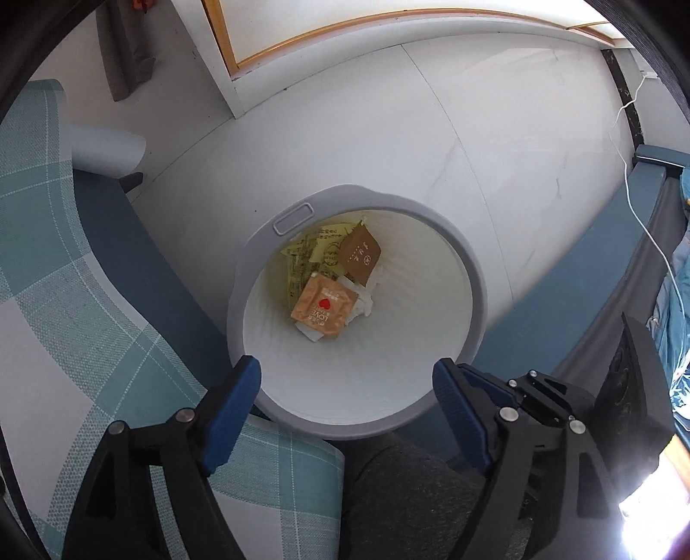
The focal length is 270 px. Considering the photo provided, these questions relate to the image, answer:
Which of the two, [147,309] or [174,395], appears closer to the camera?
[174,395]

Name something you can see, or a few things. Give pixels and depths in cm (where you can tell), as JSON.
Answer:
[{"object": "white cable", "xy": [652, 243]}, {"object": "red heart", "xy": [324, 305], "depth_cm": 31.8}, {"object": "teal checked cushion", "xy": [86, 301]}, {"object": "brown packet", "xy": [360, 258], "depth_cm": 33.5}, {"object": "grey trouser leg", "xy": [410, 496], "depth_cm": 17.3}]

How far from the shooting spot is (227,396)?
79 mm

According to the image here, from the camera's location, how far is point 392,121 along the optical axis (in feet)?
1.10

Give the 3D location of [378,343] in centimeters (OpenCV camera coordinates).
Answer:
(4.0, 5.9, 31.0)

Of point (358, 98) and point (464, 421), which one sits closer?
point (464, 421)

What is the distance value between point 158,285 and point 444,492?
304 mm

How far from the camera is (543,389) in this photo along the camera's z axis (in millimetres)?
151

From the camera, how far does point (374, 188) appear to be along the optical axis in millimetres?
367

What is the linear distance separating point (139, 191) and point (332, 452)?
42.3 cm

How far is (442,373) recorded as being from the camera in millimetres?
102

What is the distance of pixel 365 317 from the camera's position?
1.193ft

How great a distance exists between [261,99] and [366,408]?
39.5cm

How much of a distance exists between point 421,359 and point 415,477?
0.12 m

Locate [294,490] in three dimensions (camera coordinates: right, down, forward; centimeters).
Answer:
(-3.9, 15.5, 16.5)

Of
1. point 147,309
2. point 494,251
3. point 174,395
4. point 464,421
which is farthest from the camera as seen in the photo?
point 494,251

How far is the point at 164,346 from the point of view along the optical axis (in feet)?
0.51

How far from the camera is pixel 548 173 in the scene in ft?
1.41
